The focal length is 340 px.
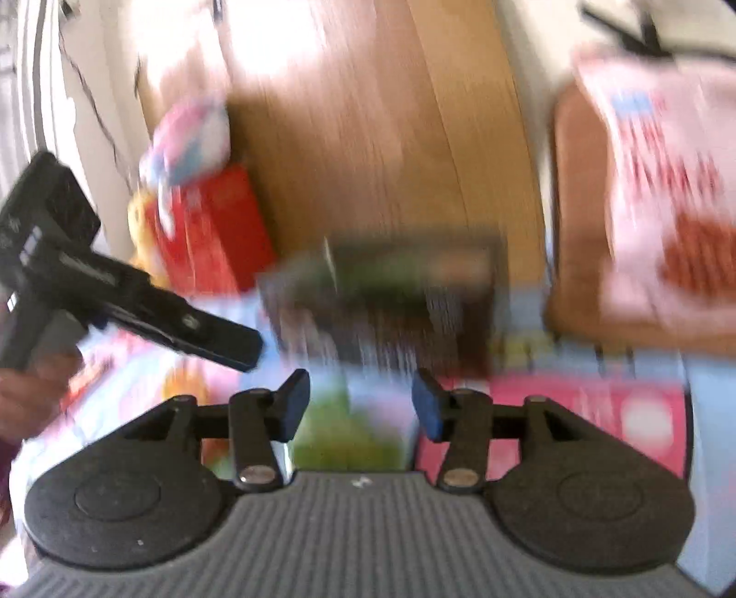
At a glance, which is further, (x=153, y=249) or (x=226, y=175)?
(x=153, y=249)

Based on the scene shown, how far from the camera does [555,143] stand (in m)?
0.302

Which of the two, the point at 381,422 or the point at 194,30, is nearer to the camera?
the point at 381,422

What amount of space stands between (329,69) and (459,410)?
44.8cm

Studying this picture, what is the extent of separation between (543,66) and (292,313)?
37.6cm

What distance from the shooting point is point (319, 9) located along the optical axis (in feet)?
1.102

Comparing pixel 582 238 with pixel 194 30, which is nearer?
pixel 582 238

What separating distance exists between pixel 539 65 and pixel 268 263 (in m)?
0.496

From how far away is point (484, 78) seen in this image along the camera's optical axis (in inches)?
11.72

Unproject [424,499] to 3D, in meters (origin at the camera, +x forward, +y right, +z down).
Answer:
(0.050, 0.011, 0.035)

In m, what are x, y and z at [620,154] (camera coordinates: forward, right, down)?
(0.210, 0.223, -0.120)

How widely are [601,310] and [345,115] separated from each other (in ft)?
1.248

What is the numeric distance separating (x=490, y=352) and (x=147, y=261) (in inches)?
26.20

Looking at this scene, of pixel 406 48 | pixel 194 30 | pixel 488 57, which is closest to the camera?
pixel 488 57

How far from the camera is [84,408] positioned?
0.325 m

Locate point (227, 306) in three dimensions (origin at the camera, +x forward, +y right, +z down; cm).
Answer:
(50.8, -20.3, 1.7)

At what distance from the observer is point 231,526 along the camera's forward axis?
42 millimetres

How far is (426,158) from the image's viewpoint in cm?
39.1

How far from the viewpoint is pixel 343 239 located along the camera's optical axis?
1.287 feet

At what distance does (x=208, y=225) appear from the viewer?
0.480 meters

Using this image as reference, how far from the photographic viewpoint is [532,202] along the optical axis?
35.9 centimetres

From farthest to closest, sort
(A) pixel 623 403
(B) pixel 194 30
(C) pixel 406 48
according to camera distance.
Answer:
(B) pixel 194 30, (C) pixel 406 48, (A) pixel 623 403

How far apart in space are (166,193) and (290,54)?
0.898 ft
